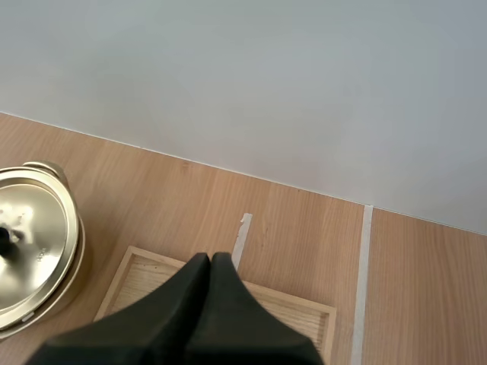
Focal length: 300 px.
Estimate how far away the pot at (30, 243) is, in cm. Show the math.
Actual size ≈ 16.4 cm
Opposite edges: (42, 163), (42, 315)
Size in the image = 315 - 163 = 152 px
Distance from the camera = focal length * actual size / size in the image = 300 * 16.4 / 152 = 32.4 cm
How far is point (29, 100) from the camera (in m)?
0.420
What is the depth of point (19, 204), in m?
0.332
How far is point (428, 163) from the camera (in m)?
0.311
